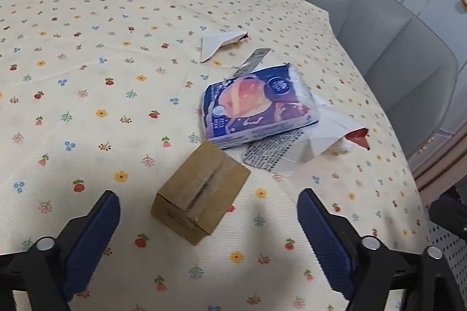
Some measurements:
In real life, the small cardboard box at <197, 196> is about 1.9 inches long.
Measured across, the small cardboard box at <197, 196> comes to 1.2 inches.
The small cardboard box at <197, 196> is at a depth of 4.5 inches.
